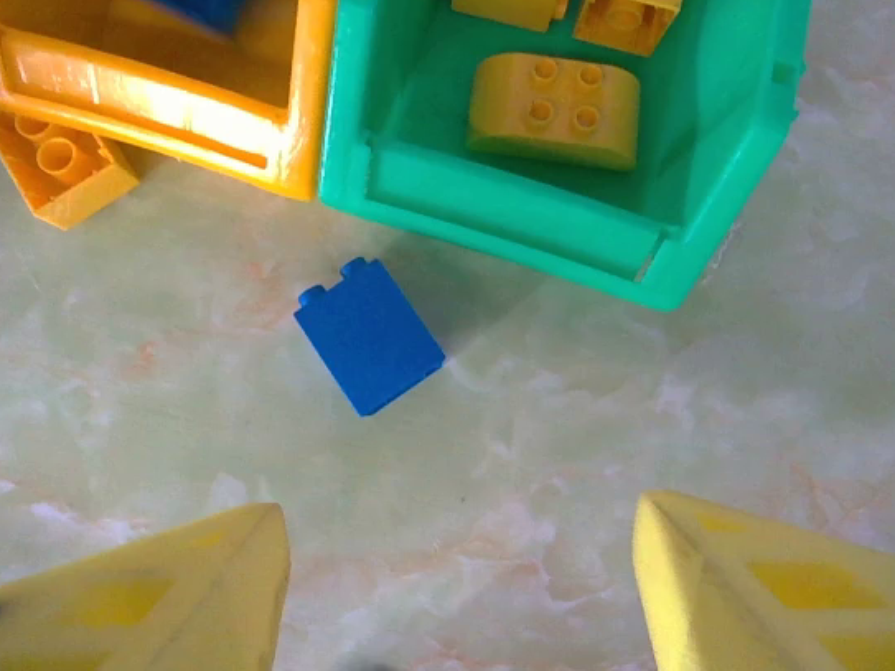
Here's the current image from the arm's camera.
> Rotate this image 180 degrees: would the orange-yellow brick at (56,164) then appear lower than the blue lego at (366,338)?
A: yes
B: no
A
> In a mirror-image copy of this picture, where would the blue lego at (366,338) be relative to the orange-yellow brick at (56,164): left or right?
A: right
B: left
B
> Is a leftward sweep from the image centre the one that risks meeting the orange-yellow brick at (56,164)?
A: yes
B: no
A
